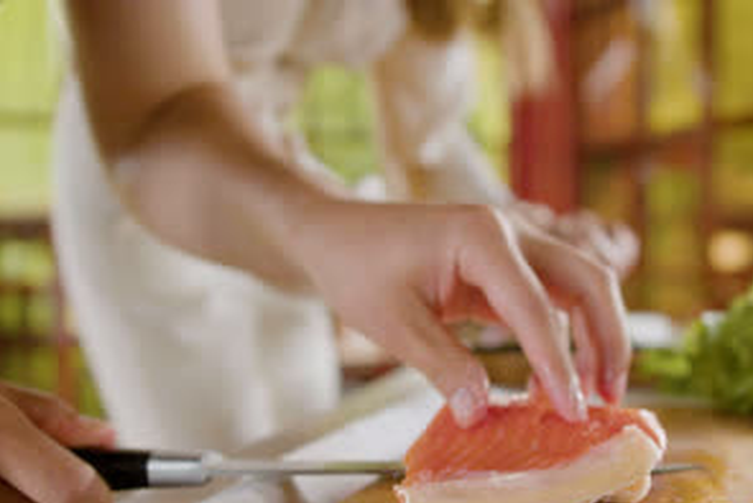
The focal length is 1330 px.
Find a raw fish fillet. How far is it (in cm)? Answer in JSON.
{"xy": [529, 463], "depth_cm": 58.7}
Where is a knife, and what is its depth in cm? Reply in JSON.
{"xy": [231, 468], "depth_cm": 60.6}
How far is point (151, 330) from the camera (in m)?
1.013
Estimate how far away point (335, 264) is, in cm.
61.9
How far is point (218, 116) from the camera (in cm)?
69.0
